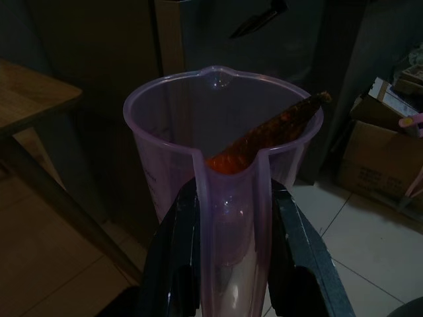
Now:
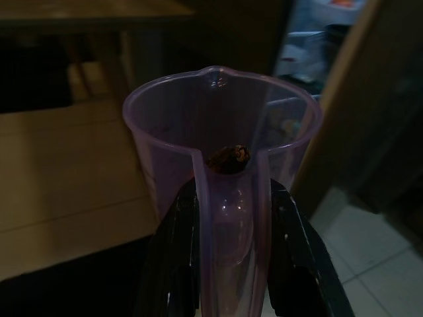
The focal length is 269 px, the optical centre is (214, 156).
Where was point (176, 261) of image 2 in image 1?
on the gripper
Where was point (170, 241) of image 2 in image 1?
on the gripper
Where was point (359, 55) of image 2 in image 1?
hidden
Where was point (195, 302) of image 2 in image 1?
on the gripper
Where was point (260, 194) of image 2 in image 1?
on the gripper
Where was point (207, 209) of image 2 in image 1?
on the gripper
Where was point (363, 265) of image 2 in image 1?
hidden
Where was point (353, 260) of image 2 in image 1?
hidden
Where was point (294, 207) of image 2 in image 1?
on the gripper
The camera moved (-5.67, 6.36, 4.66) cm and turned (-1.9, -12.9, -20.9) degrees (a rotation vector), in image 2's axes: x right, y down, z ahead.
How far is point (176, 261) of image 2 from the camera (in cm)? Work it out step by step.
In image 1: it moves with the camera, so can't triangulate
Estimated depth ≈ 6.5 cm
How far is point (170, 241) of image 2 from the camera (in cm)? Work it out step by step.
In image 1: it moves with the camera, so can't triangulate
Estimated depth ≈ 6.9 cm
